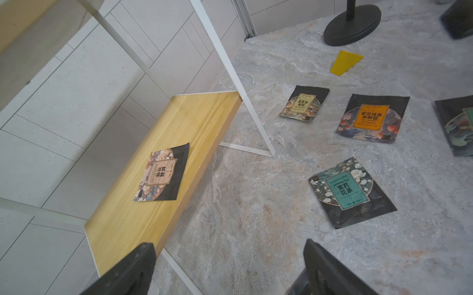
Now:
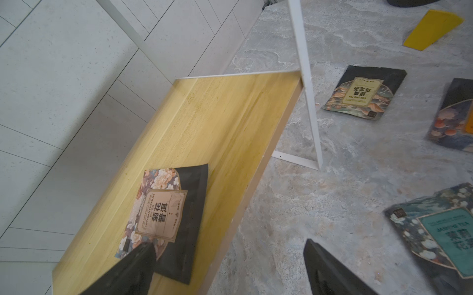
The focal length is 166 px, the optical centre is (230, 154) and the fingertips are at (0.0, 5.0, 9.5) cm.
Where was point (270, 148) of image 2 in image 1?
[221, 131]
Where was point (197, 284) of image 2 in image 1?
[180, 198]
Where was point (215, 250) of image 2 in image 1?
[190, 181]
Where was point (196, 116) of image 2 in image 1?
[185, 118]
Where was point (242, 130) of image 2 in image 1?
[208, 124]
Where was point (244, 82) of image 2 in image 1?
[213, 97]
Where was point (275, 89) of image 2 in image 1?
[227, 101]
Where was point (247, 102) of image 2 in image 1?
[213, 109]
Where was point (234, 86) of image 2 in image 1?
[207, 99]
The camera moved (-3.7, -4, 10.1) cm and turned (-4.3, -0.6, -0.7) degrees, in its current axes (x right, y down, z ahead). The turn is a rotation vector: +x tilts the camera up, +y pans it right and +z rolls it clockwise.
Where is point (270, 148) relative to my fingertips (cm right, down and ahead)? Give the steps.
In image 1: (221, 131)
Lens distortion: small
Without the rotation = (221, 131) rotated by (4.3, 0.6, 0.7) degrees = (223, 118)
Parallax in x = 223 − 270 = -47 px
Pixels from centre = 223 − 230 = -7 px
Depth = (focal length × move right − pixels from centre × move ahead) ÷ parallax = (166 × (-3.7) − (-7) × 10.1) ÷ (-47) = (-614.2 − (-70.7)) ÷ (-47) = -543.5 ÷ (-47) = 11.6 cm
Right of the camera = (x − centre x) × depth ÷ focal length = (270 − 230) × 11.6 ÷ 166 = 2.8 cm
Down from the camera = (y − centre y) × depth ÷ focal length = (148 − 154) × 11.6 ÷ 166 = -0.4 cm
From the fingertips = (right, down, depth) − fingertips = (2.8, -0.4, 11.6) − (0.0, 5.0, 9.5) = (2.8, -5.4, 2.1) cm
Would closing now pinch that exact spot? no
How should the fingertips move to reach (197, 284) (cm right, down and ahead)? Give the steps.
In image 1: (180, 198)
Lens distortion: small
Without the rotation = (180, 198) rotated by (4.3, 0.6, 0.7) degrees = (182, 184)
Parallax in y = 184 − 284 = -100 px
Pixels from centre = 184 − 154 = 30 px
Depth = (focal length × move down − pixels from centre × move ahead) ÷ parallax = (166 × (-4) − 30 × 10.1) ÷ (-100) = (-664 − 303) ÷ (-100) = -967 ÷ (-100) = 9.7 cm
Right of the camera ≈ -1.9 cm
Down from the camera ≈ 7.1 cm
From the fingertips = (right, down, depth) − fingertips = (-1.9, 7.1, 9.7) − (0.0, 5.0, 9.5) = (-1.9, 2.1, 0.2) cm
Would closing now pinch that exact spot? no
